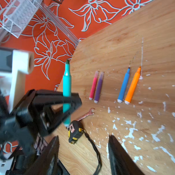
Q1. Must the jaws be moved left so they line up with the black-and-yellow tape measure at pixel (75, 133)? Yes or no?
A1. yes

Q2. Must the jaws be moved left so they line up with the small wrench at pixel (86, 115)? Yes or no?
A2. no

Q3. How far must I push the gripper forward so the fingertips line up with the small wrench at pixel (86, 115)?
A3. 23.9 cm

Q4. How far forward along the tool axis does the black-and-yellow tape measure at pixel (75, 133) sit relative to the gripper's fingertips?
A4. 18.2 cm

